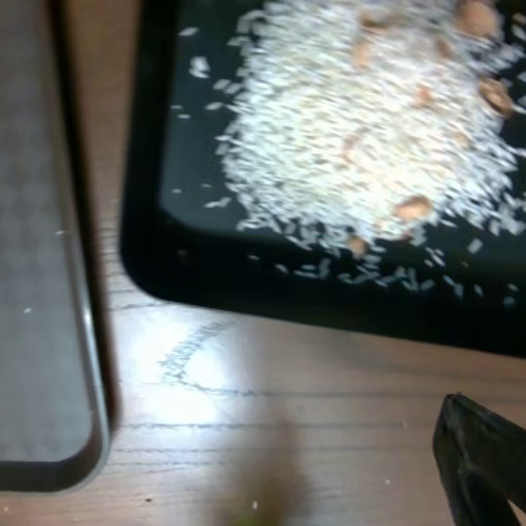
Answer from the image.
**Please estimate how far the black tray at column 197, row 263 lies ahead of the gripper tips along its pointing axis. I need it in meters. Leave out the unit.**
0.158

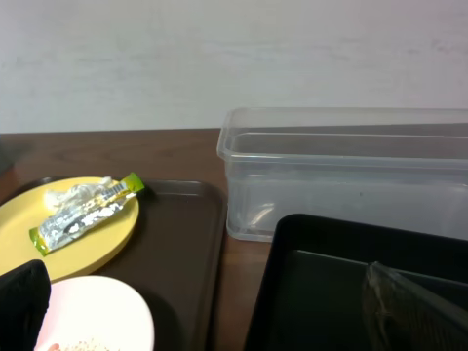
**Please estimate how far the small yellow-green printed snack wrapper at column 77, row 218 lies ahead of the gripper tips along its pointing axis. I need it in meters. Leave out the unit.**
0.228

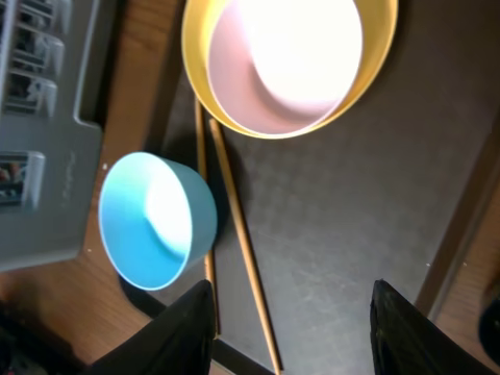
**Please estimate how far the yellow plate at column 382, row 22 lies ahead of the gripper tips along its pointing axis. I need it in meters. Leave out the unit.**
0.201

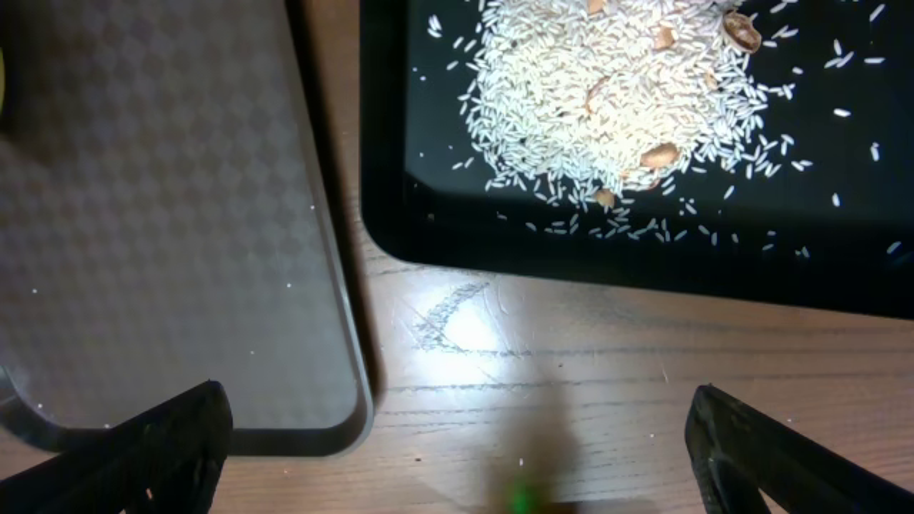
**Please estimate how far the black tray at column 430, row 209 lies ahead of the gripper tips along its pointing axis. I need it in meters. Leave out the unit.**
0.164

